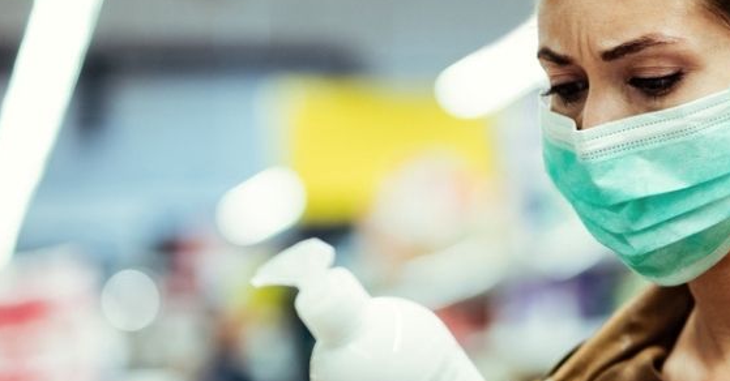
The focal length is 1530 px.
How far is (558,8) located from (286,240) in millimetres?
18309

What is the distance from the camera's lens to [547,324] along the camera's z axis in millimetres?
7525

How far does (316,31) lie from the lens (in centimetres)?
1962

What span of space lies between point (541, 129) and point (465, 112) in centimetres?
1251

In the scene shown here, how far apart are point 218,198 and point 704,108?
67.3 ft

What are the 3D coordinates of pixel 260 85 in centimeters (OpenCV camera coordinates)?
(-141, -143, 2086)

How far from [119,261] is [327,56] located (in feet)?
18.3

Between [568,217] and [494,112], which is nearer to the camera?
[568,217]

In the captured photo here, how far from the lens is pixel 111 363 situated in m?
11.5

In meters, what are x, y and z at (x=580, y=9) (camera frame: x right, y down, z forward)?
(0.24, -0.20, 1.69)

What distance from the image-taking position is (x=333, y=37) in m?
19.6

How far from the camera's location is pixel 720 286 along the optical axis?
1.81 metres

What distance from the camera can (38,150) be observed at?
15.8 meters

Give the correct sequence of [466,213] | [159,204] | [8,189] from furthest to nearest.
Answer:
1. [159,204]
2. [8,189]
3. [466,213]

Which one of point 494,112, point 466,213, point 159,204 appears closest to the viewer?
point 466,213

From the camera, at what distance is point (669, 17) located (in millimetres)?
1666

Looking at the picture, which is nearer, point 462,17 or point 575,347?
point 575,347

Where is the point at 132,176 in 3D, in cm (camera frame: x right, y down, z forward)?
(-326, -19, 2167)

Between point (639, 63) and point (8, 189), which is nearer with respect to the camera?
point (639, 63)

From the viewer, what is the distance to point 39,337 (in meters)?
7.42

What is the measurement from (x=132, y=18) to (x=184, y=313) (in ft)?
25.0

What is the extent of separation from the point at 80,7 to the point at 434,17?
9853 mm

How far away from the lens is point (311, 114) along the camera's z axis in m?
13.1
